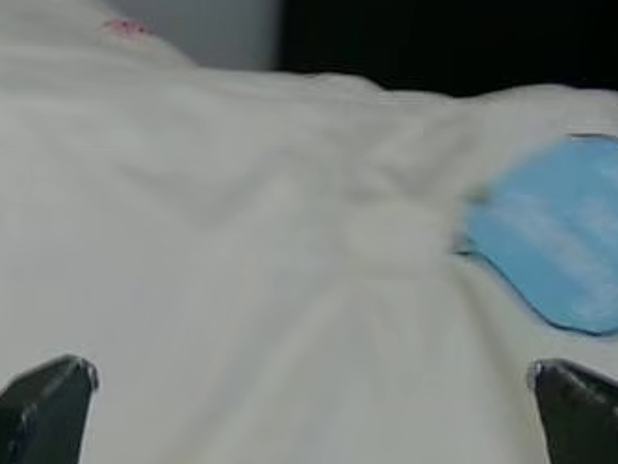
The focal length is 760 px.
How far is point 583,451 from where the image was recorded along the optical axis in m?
0.101

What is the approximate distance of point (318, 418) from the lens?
0.800ft

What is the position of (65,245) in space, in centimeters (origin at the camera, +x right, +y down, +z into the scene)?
(-9.8, 0.5, 29.5)

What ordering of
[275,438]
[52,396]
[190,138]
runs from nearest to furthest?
[52,396] → [275,438] → [190,138]

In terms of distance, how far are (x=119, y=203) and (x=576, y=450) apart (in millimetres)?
237

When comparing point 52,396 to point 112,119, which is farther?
point 112,119

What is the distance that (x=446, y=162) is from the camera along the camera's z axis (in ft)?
1.051

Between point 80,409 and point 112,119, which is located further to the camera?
point 112,119

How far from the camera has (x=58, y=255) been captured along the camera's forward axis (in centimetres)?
29.2

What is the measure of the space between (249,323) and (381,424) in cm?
6.0

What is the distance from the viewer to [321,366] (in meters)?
0.260

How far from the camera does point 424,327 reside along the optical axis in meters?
0.274

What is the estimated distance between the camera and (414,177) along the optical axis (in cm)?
31.4

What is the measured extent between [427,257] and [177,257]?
9.7 cm

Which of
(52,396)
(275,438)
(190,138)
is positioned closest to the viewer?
(52,396)

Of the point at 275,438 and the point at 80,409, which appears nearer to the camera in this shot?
the point at 80,409

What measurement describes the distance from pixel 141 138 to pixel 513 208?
15.8 centimetres

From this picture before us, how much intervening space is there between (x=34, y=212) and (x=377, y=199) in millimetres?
141

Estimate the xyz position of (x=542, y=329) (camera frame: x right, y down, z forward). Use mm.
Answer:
(81, 34, 266)

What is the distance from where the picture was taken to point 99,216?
302 mm

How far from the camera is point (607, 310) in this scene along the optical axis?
0.261 meters

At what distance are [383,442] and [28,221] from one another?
0.548 ft

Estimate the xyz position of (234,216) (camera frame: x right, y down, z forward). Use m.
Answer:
(-0.030, -0.006, 0.303)
